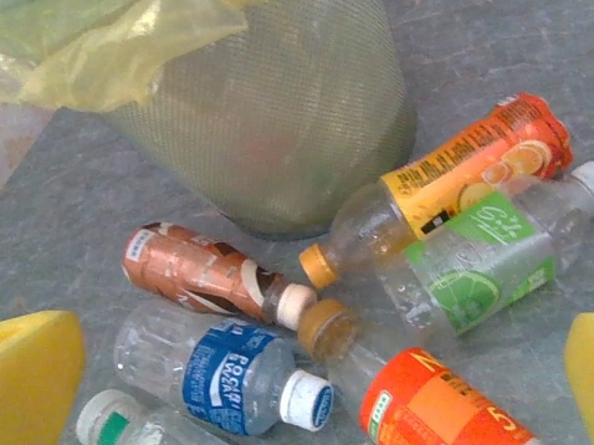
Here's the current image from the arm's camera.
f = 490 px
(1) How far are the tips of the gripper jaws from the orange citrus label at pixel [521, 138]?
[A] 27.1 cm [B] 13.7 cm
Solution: [A] 27.1 cm
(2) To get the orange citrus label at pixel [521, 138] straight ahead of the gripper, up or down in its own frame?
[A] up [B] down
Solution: [B] down
